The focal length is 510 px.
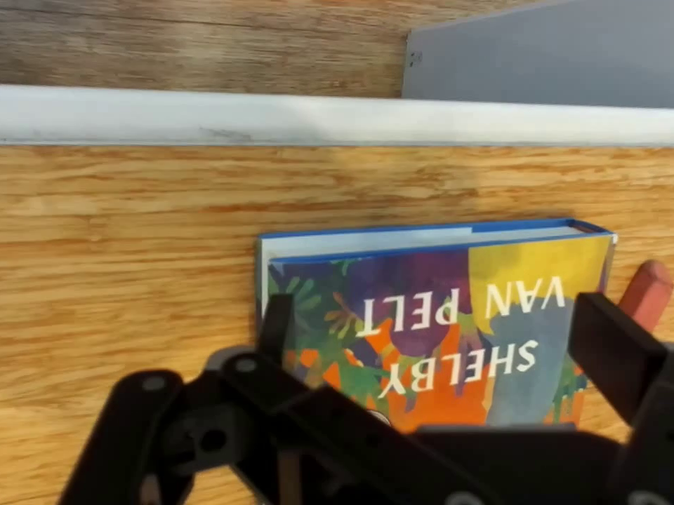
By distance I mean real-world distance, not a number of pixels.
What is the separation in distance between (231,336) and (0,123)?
0.110 metres

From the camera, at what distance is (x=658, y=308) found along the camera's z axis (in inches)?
10.89

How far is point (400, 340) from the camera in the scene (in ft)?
0.630

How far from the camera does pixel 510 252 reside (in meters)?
0.199

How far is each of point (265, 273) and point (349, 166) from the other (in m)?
0.058

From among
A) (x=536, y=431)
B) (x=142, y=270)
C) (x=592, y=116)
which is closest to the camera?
(x=536, y=431)

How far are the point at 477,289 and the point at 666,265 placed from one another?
0.513 ft

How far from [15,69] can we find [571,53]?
77.3 cm

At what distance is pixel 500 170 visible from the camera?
229 millimetres

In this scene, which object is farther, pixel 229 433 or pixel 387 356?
pixel 387 356

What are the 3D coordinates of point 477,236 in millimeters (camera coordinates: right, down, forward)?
(57, -6, 209)

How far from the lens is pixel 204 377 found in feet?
0.390

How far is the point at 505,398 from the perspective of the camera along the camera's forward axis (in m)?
0.221

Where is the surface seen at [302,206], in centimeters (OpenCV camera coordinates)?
(-1.3, -1.8, 20.4)

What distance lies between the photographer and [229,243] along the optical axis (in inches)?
7.82

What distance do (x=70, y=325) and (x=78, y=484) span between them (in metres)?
0.121

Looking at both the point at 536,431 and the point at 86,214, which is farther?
the point at 86,214

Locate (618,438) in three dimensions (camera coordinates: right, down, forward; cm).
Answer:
(17.3, 11.4, 31.6)

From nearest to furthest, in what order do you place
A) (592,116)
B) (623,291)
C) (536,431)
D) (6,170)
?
(536,431)
(6,170)
(592,116)
(623,291)

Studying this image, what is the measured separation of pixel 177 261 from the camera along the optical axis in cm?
19.4

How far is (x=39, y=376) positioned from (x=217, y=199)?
0.304 feet

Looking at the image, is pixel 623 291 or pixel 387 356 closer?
pixel 387 356

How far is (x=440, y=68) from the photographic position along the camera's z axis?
835 mm
